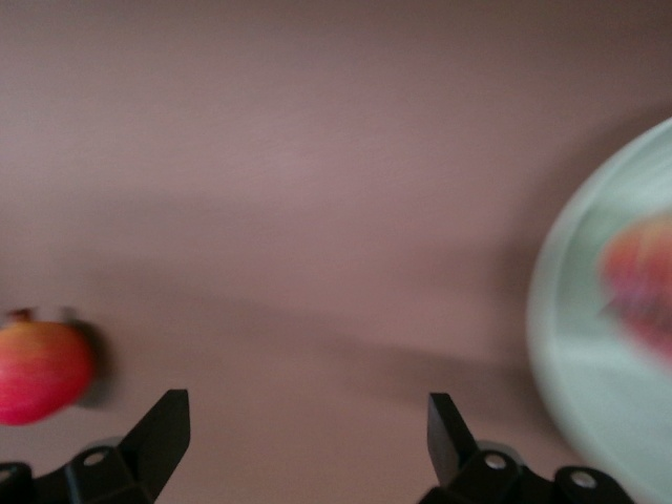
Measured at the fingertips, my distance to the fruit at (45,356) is 25.3 centimeters.
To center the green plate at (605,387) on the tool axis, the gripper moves 16.6 centimeters to the right and 2.6 centimeters down.
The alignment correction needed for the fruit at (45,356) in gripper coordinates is 20.9 centimeters to the left and 3.4 centimeters down.
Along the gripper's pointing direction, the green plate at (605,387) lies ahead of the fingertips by 6.5 centimeters.
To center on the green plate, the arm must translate right.
